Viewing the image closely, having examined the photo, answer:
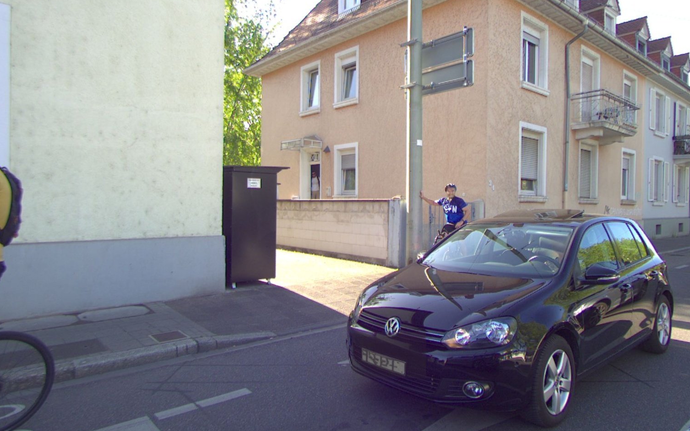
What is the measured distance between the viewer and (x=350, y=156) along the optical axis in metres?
16.6

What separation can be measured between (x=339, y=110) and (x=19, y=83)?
476 inches

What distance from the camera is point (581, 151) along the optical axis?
16.0 metres

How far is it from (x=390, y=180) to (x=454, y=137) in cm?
269

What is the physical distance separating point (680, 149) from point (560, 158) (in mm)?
13732

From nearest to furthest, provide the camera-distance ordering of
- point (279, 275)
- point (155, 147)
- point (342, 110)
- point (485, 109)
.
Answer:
point (155, 147)
point (279, 275)
point (485, 109)
point (342, 110)

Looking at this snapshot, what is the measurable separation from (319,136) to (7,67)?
499 inches

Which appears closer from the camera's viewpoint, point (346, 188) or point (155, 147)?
point (155, 147)

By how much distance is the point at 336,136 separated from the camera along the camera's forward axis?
16.8 m

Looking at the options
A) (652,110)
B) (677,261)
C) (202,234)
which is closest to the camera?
(202,234)

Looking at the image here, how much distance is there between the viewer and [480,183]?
487 inches

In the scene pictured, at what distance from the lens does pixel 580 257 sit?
3883 millimetres

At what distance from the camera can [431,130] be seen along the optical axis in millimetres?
13484

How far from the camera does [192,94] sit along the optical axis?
6819 mm

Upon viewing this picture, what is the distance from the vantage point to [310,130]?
18.0m

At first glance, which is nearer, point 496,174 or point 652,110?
point 496,174

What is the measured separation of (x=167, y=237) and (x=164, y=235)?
0.18 feet

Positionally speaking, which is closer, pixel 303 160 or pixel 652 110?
pixel 303 160

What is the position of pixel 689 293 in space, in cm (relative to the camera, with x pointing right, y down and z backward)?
(611, 133, -823)

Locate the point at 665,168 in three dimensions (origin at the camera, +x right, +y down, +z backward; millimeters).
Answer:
(15735, -2214, -22599)

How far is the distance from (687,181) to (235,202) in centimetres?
2731

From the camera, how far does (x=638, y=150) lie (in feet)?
64.9

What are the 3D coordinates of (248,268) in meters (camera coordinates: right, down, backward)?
(-1.59, 0.84, -7.48)
